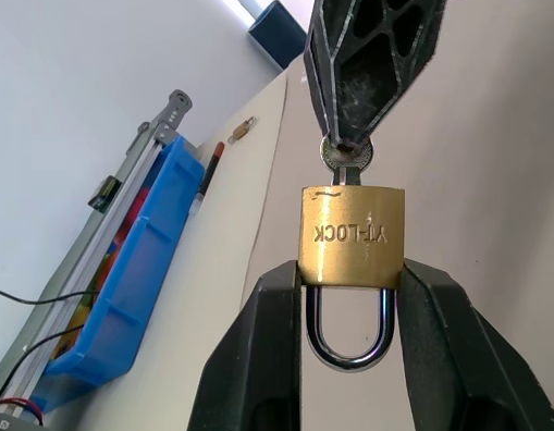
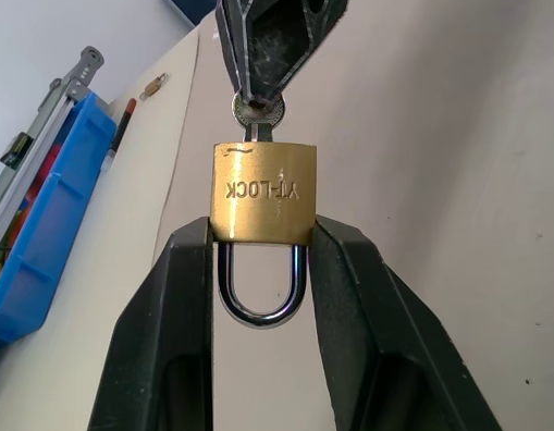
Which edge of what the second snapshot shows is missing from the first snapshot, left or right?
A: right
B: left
A
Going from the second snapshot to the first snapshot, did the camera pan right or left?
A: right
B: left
B
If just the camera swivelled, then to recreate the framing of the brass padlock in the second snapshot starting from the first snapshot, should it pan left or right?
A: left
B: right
B
